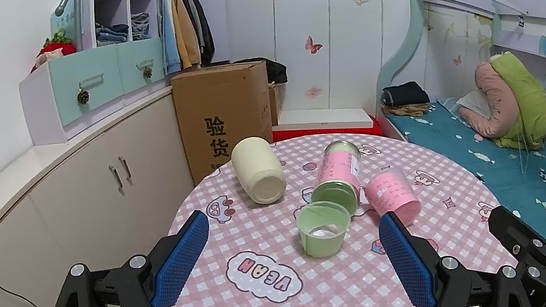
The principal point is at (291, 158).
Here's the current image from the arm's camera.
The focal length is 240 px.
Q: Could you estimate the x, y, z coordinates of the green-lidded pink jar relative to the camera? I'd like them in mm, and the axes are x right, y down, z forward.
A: (60, 38, 317)
